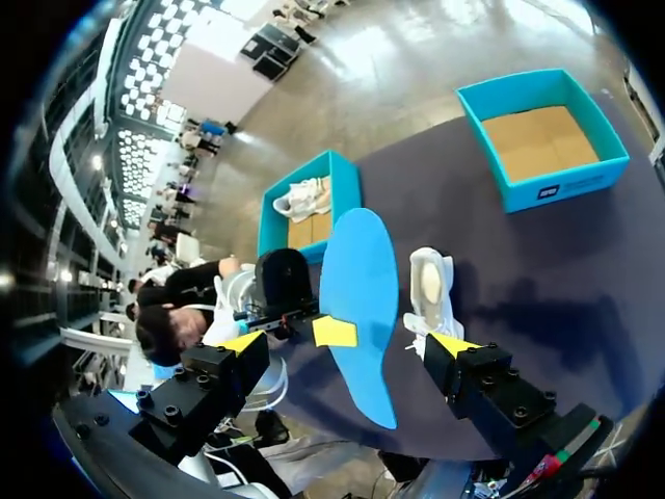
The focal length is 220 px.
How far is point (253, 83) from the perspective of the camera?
3738 mm

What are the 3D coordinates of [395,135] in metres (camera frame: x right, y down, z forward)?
(0.399, -0.993, 1.592)

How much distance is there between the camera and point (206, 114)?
13.406 feet

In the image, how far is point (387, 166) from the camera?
2.113 feet

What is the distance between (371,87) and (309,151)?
1.03 meters

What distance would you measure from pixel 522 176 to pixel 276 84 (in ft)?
18.14

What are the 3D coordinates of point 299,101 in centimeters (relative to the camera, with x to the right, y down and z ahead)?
(-74.7, -242.7, 277.0)

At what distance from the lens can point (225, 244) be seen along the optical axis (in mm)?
3276

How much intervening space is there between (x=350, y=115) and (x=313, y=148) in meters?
0.56

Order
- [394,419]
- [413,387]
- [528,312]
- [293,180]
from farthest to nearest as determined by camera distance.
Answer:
[293,180]
[413,387]
[528,312]
[394,419]

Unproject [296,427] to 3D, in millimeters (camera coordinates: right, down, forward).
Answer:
(-529, 1803, 1724)

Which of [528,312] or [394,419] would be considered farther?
[528,312]

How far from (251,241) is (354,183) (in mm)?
2388

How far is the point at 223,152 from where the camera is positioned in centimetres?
475.7

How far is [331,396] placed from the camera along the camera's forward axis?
0.62 metres

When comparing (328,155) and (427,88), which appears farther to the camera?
(427,88)

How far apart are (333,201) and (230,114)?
612.0 centimetres

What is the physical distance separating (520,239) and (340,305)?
448 millimetres

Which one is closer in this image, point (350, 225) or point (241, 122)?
point (350, 225)

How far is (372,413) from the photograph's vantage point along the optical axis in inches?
8.05

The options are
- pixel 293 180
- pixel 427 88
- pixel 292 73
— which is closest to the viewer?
pixel 293 180

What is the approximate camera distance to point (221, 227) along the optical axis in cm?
356.9

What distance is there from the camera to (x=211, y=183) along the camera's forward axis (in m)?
4.74
